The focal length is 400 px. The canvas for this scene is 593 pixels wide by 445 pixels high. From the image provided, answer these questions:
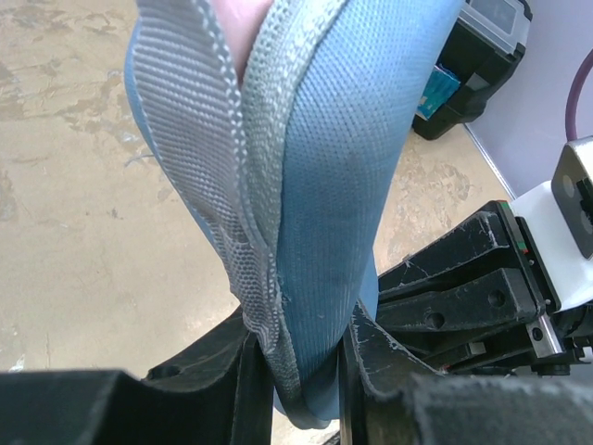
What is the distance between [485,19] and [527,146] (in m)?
0.290

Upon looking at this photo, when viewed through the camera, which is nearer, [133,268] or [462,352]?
[462,352]

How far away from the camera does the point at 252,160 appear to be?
66mm

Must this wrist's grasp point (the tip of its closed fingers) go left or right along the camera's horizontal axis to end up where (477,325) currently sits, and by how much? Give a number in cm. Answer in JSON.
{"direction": "right", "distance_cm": 8.1}

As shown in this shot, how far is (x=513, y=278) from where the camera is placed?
176 millimetres

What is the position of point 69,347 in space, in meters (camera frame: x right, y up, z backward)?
(-0.238, -0.132, -0.440)

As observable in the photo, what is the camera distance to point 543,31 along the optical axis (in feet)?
2.064

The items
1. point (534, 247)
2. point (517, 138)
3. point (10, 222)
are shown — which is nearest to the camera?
point (534, 247)

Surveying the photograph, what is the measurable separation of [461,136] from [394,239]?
0.965 ft

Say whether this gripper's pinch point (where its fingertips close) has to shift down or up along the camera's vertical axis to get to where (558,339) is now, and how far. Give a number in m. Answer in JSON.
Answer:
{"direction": "down", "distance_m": 0.030}

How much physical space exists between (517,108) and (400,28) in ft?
2.600

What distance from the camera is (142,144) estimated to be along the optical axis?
0.547 meters

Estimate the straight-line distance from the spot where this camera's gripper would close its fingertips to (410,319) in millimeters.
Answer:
80

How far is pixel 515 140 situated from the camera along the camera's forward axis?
2.458 ft

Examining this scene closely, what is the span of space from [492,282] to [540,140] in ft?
2.188

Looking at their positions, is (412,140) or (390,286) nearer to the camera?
(390,286)

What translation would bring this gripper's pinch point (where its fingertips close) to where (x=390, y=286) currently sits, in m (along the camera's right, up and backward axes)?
(0.046, -0.010, -0.065)

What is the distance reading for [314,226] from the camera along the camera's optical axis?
0.075 metres

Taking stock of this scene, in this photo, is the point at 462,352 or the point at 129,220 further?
the point at 129,220

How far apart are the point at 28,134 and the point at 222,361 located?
0.541 m

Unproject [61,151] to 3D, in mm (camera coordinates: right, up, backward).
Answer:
(-285, 86, -511)

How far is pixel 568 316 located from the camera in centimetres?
21.1

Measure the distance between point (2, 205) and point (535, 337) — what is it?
531 millimetres

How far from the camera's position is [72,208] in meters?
0.491

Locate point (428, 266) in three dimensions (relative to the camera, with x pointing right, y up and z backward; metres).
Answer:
(0.070, -0.023, -0.205)

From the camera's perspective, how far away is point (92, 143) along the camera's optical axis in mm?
526

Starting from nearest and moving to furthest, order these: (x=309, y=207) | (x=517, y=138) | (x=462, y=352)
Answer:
(x=309, y=207)
(x=462, y=352)
(x=517, y=138)
